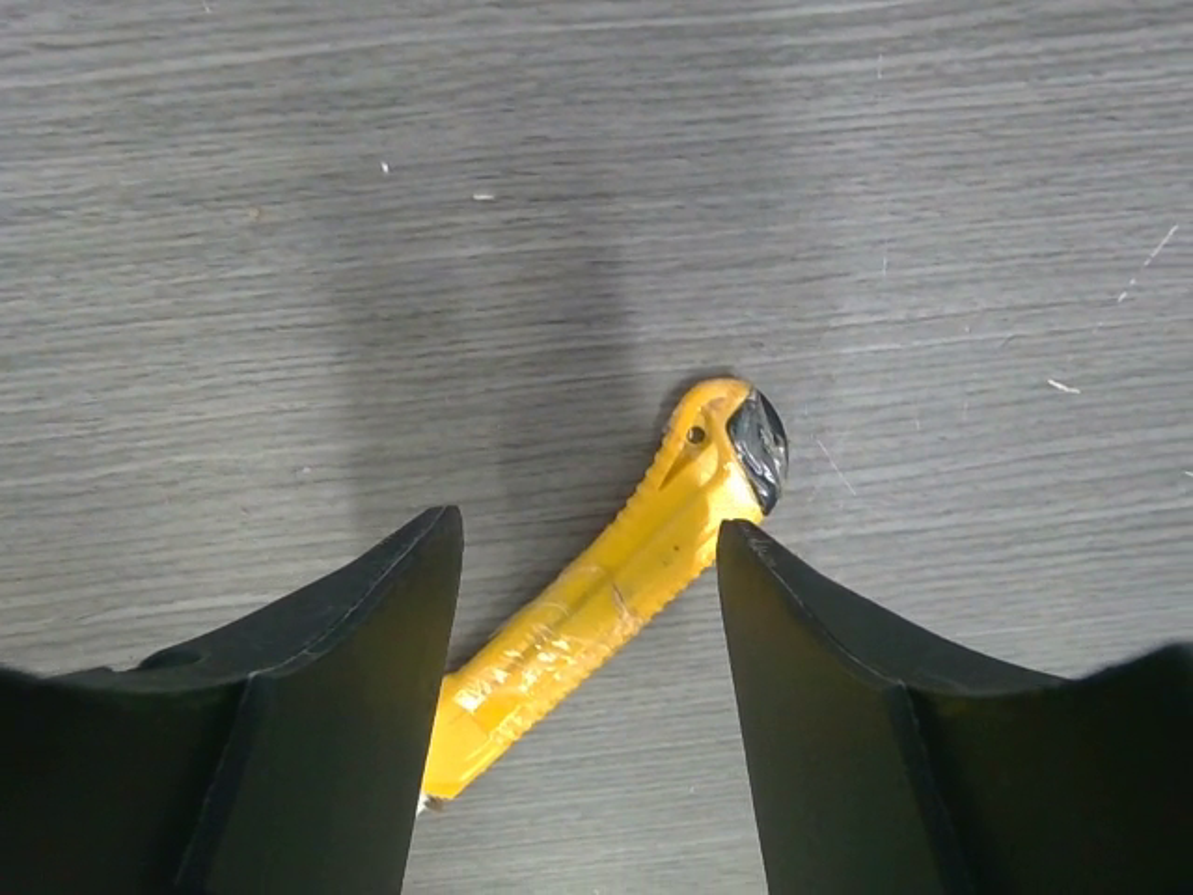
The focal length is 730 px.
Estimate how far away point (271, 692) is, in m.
0.066
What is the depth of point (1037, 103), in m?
0.161
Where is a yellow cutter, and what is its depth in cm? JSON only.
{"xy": [718, 467], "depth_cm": 16.2}
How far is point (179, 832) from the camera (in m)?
0.057
